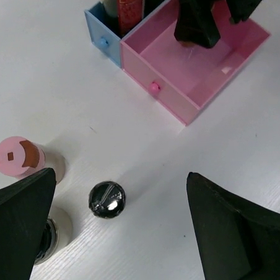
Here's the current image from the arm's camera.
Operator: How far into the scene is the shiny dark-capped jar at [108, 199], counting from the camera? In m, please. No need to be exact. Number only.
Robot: 0.26
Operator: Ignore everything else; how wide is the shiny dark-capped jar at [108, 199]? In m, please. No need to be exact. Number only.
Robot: 0.04
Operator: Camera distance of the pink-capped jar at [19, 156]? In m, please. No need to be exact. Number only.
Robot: 0.27
